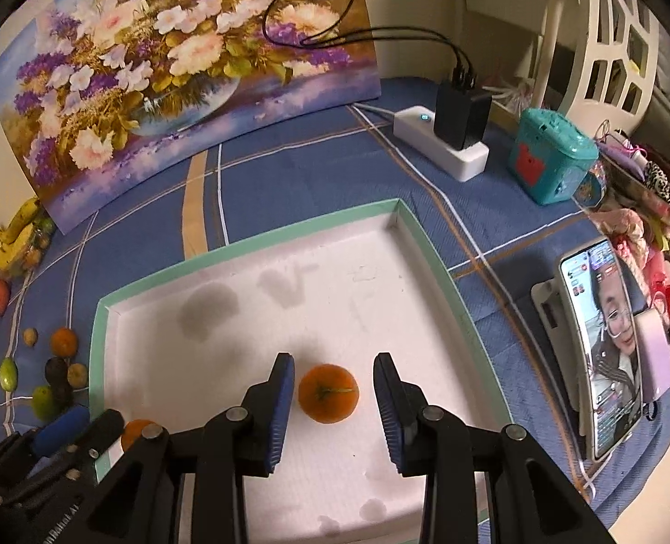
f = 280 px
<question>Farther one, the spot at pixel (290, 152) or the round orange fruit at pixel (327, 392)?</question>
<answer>The spot at pixel (290, 152) sits farther back.</answer>
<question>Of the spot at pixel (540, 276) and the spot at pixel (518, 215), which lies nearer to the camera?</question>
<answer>The spot at pixel (540, 276) sits closer.</answer>
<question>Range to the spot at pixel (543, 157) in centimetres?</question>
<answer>20.7 cm, roughly.</answer>
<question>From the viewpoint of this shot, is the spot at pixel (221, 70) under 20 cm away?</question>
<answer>No.</answer>
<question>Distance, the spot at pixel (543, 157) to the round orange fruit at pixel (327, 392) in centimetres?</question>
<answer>Roughly 28.5 cm.</answer>
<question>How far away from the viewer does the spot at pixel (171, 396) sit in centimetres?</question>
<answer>Depth: 17.7 cm.</answer>
